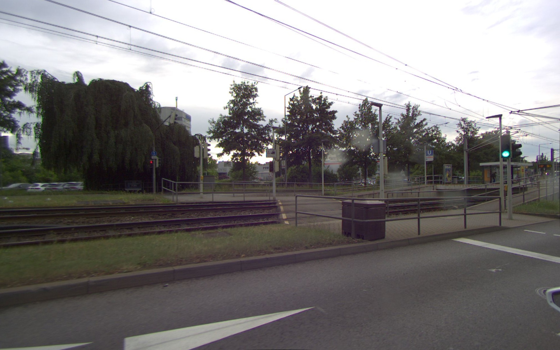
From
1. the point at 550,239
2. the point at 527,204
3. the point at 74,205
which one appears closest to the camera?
the point at 550,239

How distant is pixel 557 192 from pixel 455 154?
1651 inches

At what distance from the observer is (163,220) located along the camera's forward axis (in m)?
8.96

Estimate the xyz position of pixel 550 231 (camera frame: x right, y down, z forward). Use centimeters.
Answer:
(750, 146, 802)

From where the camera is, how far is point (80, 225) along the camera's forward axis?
7.70 m

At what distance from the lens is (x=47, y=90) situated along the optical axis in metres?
22.1

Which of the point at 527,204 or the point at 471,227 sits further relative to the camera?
the point at 527,204

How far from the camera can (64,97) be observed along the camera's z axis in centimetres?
2216

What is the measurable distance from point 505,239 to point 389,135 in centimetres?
3630

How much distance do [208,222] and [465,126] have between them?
70492 millimetres

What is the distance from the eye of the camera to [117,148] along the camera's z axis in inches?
929

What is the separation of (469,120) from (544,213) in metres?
60.9

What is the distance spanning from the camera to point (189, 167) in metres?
28.7

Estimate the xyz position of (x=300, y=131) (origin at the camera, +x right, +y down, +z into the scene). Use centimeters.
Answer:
(236, -569, 3748)

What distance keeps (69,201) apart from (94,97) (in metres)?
16.8

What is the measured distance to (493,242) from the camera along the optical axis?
6593 mm

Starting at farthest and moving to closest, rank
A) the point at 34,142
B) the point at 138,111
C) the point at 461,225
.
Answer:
1. the point at 138,111
2. the point at 34,142
3. the point at 461,225

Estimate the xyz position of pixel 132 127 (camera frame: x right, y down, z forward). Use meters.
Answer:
(-13.27, -4.20, 25.49)

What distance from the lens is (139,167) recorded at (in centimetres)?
2887

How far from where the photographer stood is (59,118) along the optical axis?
2201cm

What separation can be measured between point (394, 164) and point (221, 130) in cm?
3223

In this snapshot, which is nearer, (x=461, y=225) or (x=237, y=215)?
(x=461, y=225)

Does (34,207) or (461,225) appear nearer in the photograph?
(461,225)
